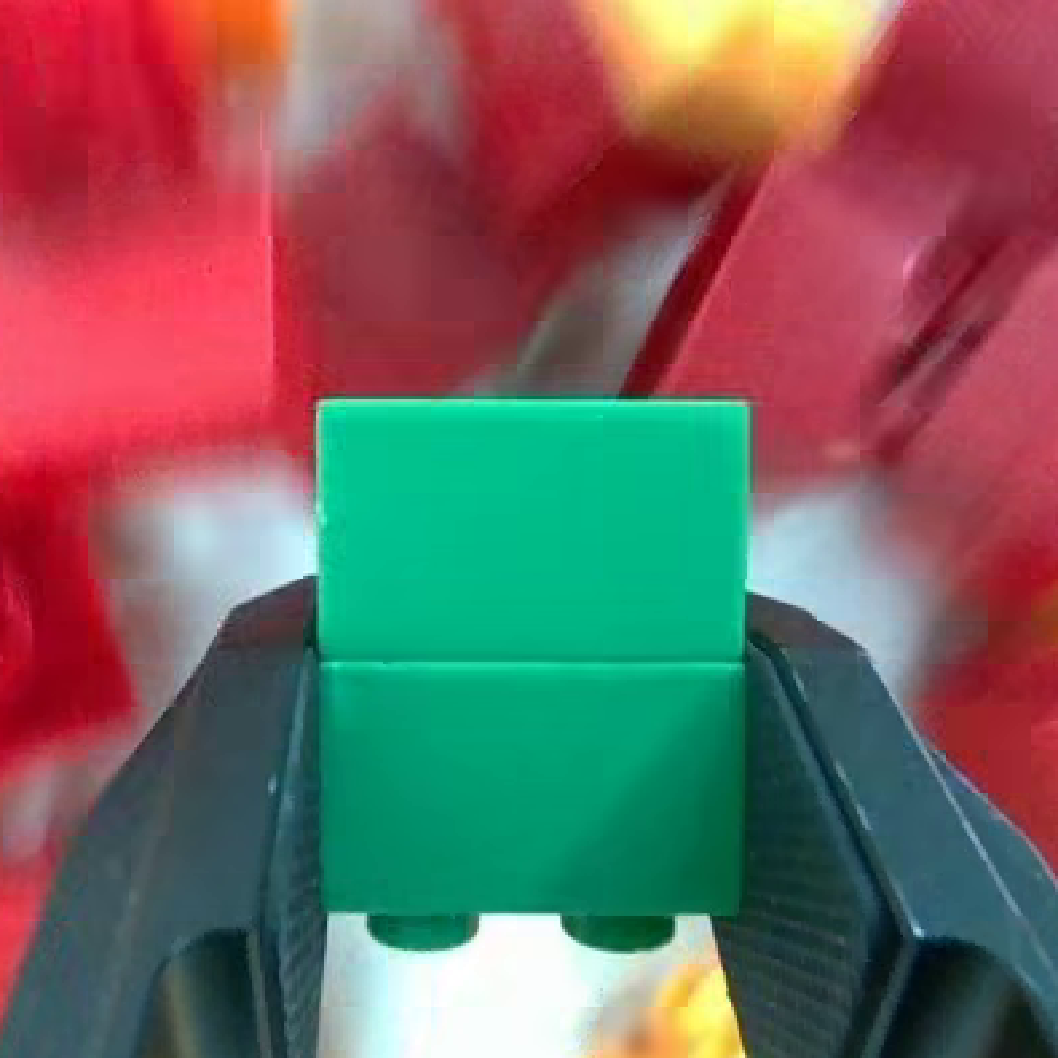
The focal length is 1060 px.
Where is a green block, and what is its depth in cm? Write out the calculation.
Position in the image: (534, 646)
Edges: (533, 400), (533, 912)
Span in the image = 912 - 400 = 512 px
Real span ≈ 3.8 cm
Depth = focal length · real span / span in the image = 1060 · 3.8 / 512 = 7.9 cm
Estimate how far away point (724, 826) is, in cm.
7.7
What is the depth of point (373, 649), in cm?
7.9
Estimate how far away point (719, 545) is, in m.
0.078
